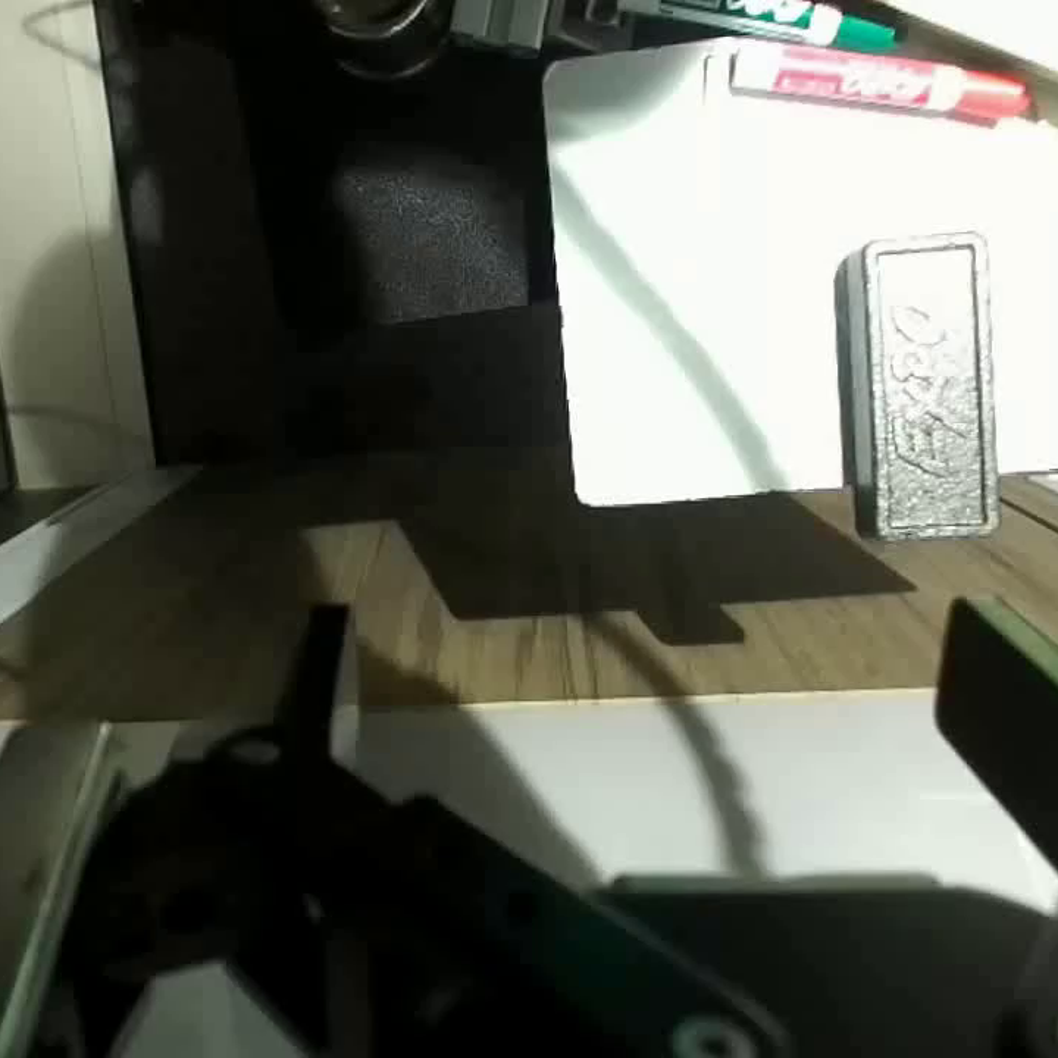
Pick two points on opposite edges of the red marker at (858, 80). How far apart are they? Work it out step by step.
Real span ≈ 12.5 cm
Opposite edges: (729, 63), (1031, 103)
Apparent span = sqrt((1031 - 729)^2 + (103 - 63)^2) = 305 px
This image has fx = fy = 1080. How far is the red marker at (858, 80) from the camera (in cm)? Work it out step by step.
Distance from the camera = focal length * real span / apparent span = 1080 * 12.5 / 305 = 44.3 cm
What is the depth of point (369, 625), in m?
0.884
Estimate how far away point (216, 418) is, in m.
1.605
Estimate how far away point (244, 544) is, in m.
1.162
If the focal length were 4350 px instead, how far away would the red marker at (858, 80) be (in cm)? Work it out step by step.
Distance from the camera = focal length * real span / apparent span = 4350 * 12.5 / 305 = 178.3 cm
